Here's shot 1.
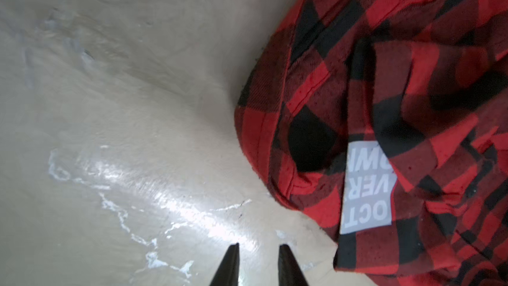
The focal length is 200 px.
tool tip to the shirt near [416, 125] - 5 inches
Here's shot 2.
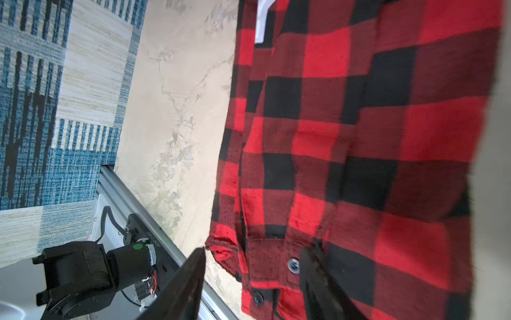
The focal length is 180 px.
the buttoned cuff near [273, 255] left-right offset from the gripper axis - 1 inch to the right
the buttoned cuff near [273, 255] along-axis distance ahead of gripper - 2 inches
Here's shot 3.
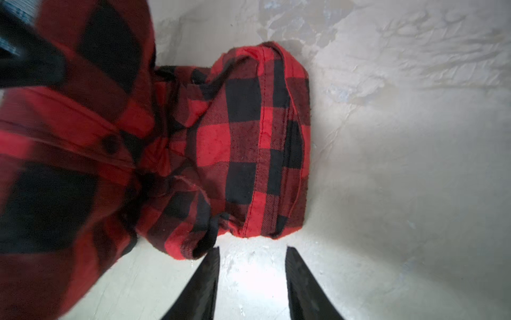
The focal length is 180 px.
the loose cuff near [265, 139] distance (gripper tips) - 4 inches
